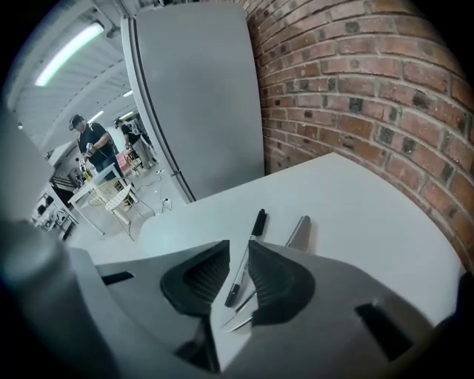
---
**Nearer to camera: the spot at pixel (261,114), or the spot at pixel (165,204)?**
the spot at pixel (261,114)

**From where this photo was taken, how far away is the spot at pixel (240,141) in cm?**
55.8 cm

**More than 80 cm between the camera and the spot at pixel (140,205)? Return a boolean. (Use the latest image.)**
true

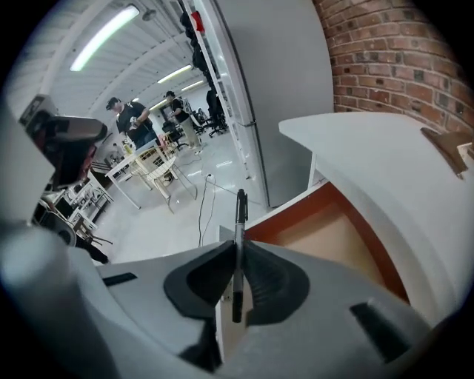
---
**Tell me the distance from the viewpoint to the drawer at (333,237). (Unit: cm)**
20.5 cm

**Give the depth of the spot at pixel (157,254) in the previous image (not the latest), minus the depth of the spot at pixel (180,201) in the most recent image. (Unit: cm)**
-118.7 cm

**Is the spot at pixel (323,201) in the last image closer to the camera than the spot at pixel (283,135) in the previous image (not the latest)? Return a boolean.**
true

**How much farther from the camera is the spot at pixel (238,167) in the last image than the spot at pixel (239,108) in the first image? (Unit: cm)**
104.9 cm

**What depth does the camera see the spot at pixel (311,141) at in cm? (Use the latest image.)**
10.6 cm

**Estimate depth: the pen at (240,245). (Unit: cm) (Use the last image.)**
10.3 cm

